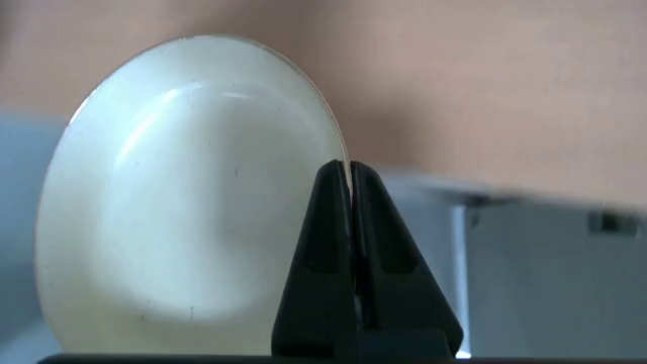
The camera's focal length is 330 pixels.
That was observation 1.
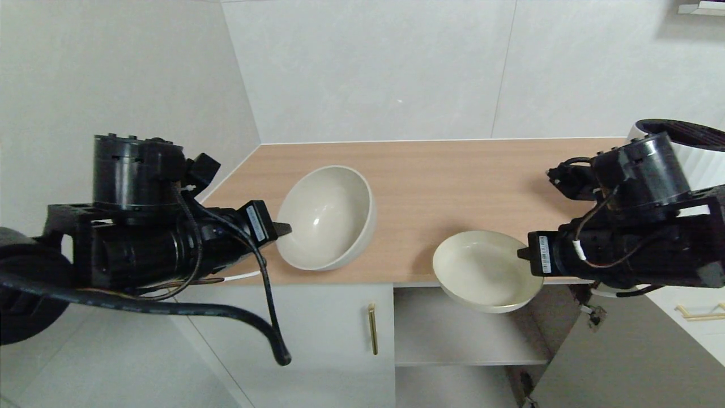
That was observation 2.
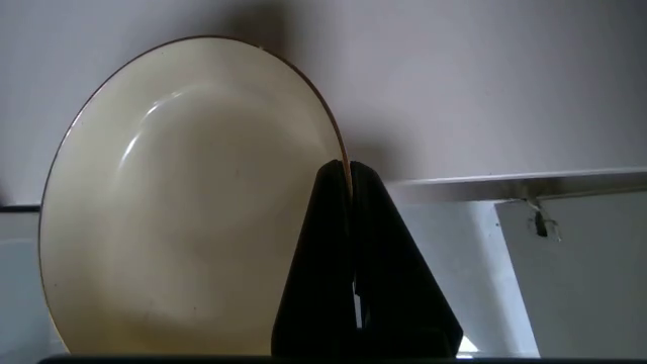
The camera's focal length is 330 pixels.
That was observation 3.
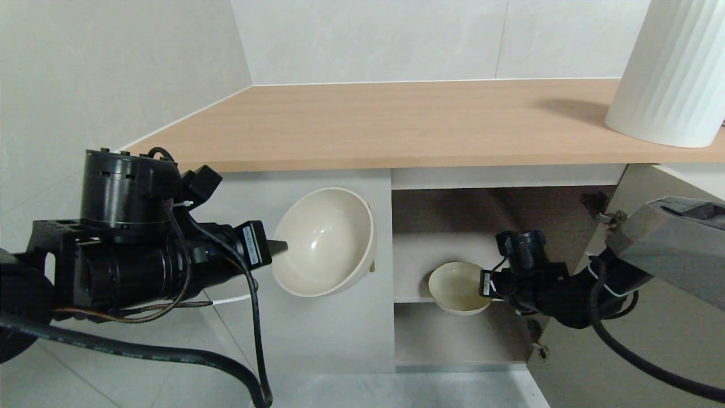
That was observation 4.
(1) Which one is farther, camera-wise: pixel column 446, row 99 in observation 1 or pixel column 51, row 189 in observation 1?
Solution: pixel column 446, row 99 in observation 1
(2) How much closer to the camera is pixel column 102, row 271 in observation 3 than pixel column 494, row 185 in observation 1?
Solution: 2.5 centimeters
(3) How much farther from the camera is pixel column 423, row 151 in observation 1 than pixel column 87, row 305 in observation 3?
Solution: 4.1 centimeters
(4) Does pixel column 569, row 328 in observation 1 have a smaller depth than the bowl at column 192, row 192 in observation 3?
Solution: no
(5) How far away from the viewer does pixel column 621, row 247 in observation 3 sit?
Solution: 21.1 centimeters
